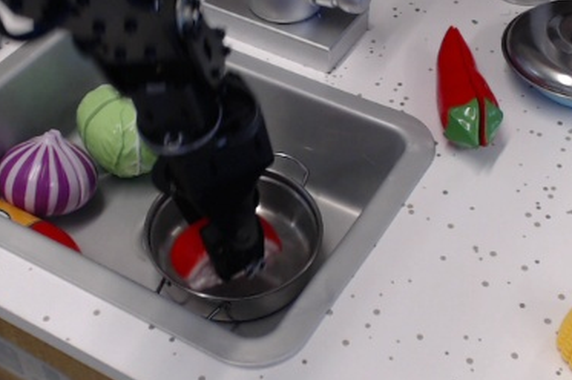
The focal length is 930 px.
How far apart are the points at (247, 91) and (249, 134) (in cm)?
2.1
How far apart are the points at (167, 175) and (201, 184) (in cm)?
4.5
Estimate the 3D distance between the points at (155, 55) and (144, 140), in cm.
4.0
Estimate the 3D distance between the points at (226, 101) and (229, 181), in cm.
4.6
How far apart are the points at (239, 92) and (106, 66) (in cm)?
6.7
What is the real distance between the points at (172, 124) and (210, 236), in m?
0.069
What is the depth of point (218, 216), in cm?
44.2
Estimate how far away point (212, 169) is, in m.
0.440
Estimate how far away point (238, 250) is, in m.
0.451
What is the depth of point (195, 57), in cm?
37.4
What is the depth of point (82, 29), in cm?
36.8
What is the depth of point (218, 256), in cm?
45.9
